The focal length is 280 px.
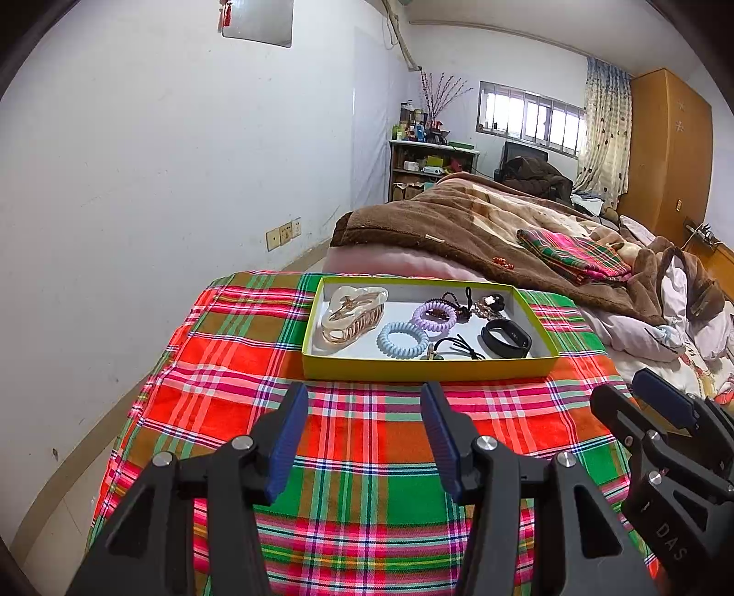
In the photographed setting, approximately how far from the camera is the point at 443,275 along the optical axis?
525mm

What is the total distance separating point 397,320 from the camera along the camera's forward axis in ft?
1.150

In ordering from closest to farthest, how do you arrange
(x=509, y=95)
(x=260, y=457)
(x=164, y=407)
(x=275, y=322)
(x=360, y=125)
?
1. (x=260, y=457)
2. (x=164, y=407)
3. (x=275, y=322)
4. (x=360, y=125)
5. (x=509, y=95)

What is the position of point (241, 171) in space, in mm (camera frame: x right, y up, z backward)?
(-463, 552, -905)

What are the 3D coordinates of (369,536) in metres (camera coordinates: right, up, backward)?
(0.004, -0.155, -0.154)

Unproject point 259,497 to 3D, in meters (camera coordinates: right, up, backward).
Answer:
(-0.028, -0.049, -0.061)

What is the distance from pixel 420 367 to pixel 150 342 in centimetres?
91.0

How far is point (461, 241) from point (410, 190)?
1887 millimetres

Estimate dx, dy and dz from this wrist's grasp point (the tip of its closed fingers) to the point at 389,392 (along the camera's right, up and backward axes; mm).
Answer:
(25, -38, -130)

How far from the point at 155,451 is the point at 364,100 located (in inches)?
80.39

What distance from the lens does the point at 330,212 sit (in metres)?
1.591

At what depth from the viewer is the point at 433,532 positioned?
0.154m

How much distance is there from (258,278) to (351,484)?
34.5 cm

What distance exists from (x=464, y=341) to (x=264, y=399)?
0.716 feet

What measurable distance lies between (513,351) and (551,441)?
11.3 cm

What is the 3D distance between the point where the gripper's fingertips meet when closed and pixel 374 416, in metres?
0.121

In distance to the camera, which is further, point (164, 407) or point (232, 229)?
point (232, 229)

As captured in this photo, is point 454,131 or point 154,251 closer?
point 154,251

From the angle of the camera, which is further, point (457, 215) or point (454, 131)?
point (454, 131)

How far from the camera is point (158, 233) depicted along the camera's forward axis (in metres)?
0.682

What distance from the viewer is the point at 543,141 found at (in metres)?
1.827

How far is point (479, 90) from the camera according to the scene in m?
1.795

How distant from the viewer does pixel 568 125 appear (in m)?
1.598

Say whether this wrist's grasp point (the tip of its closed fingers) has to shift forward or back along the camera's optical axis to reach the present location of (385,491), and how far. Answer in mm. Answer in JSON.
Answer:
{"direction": "forward", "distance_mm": 52}

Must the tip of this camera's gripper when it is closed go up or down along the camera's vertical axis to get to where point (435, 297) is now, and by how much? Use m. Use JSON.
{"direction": "up", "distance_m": 0.060}

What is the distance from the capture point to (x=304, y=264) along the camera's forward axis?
1494mm

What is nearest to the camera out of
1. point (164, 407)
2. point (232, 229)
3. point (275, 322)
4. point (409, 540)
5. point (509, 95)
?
point (409, 540)
